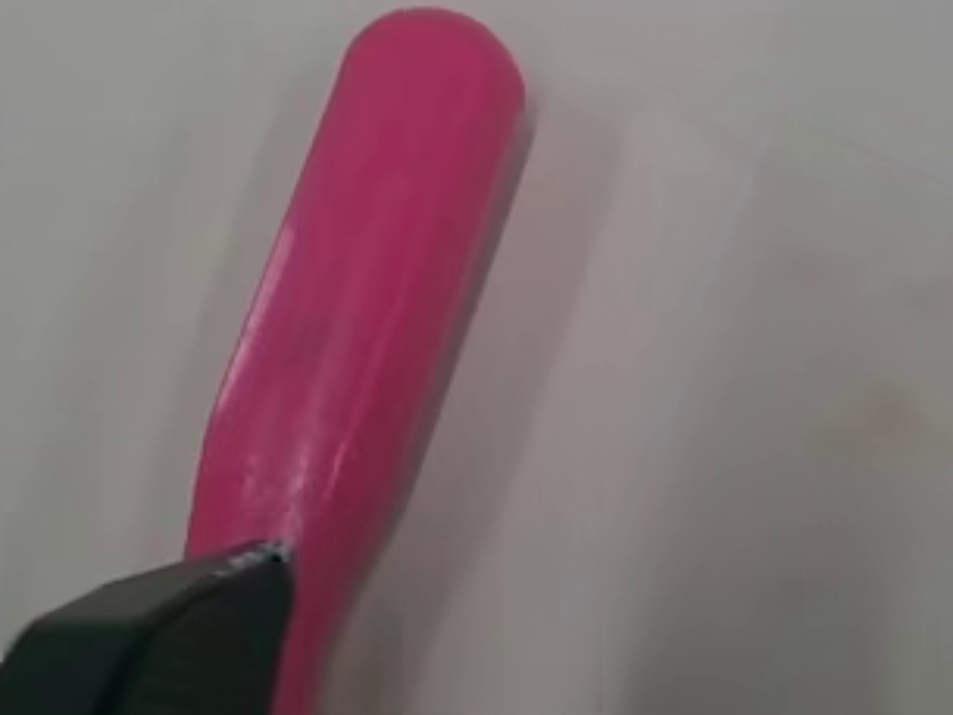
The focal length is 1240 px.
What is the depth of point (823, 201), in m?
0.141
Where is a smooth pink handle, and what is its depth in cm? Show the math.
Position in the image: (323, 416)
Opposite edges: (241, 332), (432, 401)
Span in pixels = sqrt((432 - 241)**2 + (401 - 332)**2) = 203 px
Actual span ~ 2.1 cm
Distance from the camera = focal length * actual span / span in pixels = 1240 * 2.1 / 203 = 12.8 cm
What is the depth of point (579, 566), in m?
0.133
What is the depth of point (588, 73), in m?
0.148
